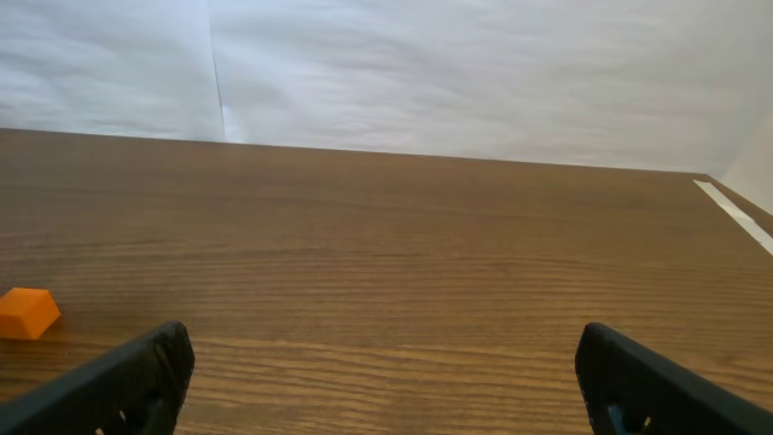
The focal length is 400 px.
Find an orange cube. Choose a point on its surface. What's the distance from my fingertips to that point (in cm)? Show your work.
Where the fingertips would meet: pixel (386, 343), depth ≈ 9.9 cm
Orange cube: pixel (28, 306), depth ≈ 28.8 cm
Forward = object depth - fingertip depth = 28.8 - 9.9 = 18.9 cm
Right of the fingertips ≈ -26.2 cm
Down from the fingertips ≈ 3.1 cm
Straight-line distance = √(forward² + right² + down²) = √(18.9² + (-26.2)² + 3.1²) = 32.5 cm
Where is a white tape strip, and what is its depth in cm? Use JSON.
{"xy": [742, 218], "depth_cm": 55.5}
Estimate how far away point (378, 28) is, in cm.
53.6
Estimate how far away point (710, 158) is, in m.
0.65
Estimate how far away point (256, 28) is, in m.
0.54
